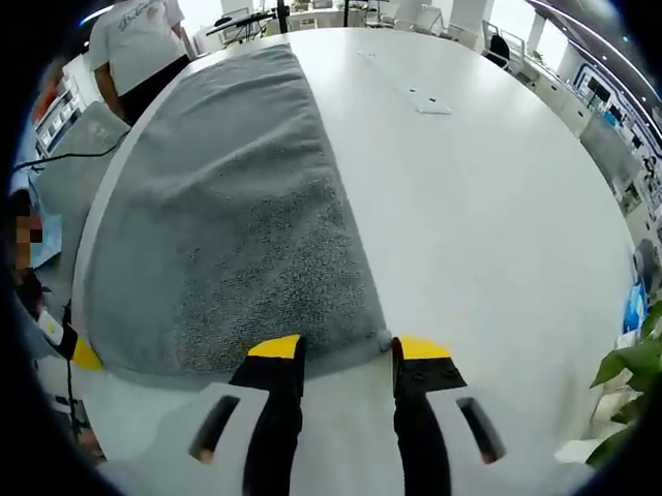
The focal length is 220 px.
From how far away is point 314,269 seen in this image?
14.4cm

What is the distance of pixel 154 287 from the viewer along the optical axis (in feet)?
0.445

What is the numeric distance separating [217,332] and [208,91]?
419 mm

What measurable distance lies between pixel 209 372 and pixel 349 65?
1.524 feet

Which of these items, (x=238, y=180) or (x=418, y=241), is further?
(x=238, y=180)

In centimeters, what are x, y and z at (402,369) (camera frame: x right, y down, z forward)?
(2.6, 5.3, 7.6)

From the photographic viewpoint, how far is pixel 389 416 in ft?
0.332

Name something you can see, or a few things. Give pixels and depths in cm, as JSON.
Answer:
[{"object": "white table", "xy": [486, 227], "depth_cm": 15.6}]

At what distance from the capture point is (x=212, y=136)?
8.33 inches

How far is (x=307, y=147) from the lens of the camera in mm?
194

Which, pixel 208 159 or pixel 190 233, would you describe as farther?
pixel 208 159

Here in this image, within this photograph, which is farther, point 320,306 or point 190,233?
point 190,233

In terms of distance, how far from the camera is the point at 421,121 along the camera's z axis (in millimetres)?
218

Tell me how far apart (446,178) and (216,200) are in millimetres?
208

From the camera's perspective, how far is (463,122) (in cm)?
22.4

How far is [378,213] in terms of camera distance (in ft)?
0.533

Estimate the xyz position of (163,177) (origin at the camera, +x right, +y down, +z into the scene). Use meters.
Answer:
(-0.209, -0.077, 0.190)

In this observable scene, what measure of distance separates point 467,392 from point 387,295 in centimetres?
8.6
